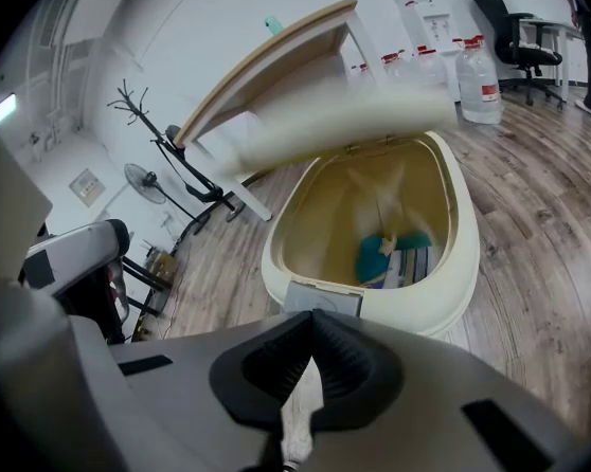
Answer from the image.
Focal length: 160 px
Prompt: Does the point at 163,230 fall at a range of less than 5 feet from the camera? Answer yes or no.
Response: No.

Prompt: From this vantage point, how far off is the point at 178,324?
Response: Roughly 3.9 feet.

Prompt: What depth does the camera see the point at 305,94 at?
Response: Roughly 4.3 feet.

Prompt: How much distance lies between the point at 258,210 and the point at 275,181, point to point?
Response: Roughly 2.2 feet.

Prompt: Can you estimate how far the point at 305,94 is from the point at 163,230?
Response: Roughly 11.8 feet.

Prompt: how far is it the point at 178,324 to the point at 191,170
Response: Roughly 4.9 feet.

